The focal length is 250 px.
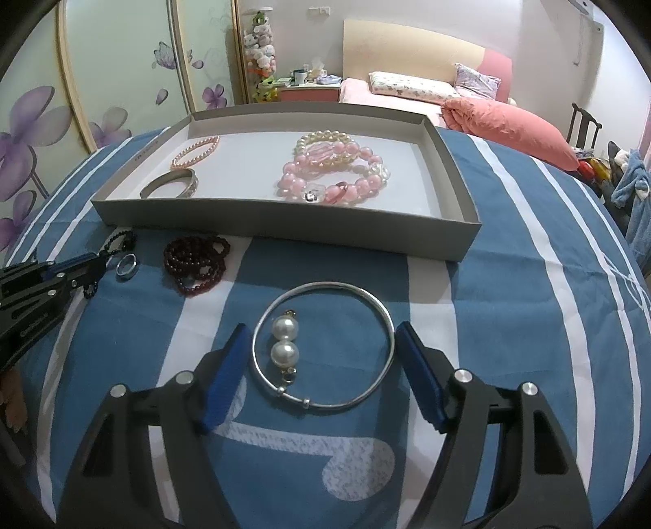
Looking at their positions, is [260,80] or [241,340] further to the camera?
[260,80]

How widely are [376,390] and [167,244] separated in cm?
17.1

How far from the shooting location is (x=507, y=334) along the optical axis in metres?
0.117

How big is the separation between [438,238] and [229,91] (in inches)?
84.17

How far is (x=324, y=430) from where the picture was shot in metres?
0.094

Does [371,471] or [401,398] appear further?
[401,398]

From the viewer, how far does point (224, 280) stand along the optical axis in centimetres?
14.3

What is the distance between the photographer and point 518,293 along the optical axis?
0.439ft

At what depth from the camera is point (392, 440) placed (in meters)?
0.090

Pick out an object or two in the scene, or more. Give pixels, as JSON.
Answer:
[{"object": "silver bangle", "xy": [324, 346]}]

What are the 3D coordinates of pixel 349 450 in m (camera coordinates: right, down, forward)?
(0.011, 0.082, 0.088)

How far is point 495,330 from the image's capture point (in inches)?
4.71

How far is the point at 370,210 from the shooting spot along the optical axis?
12.7 cm

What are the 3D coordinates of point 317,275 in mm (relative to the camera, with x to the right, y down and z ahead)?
(-4, 6, 145)

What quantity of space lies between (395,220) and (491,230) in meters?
0.107

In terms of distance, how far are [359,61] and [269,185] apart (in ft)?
6.615

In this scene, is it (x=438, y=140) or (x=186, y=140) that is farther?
(x=186, y=140)

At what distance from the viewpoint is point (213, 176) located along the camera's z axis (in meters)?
0.215
